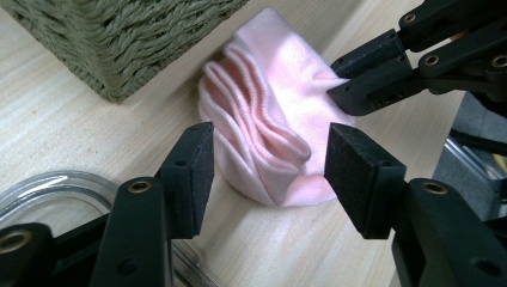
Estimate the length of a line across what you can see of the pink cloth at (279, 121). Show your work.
True size ≈ 7.8 cm
Edges: (225, 175), (331, 70)
Apparent size = √((331 − 225)² + (175 − 70)²) = 149 px
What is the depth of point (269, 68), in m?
0.128
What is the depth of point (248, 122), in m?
0.118
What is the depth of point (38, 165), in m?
0.113
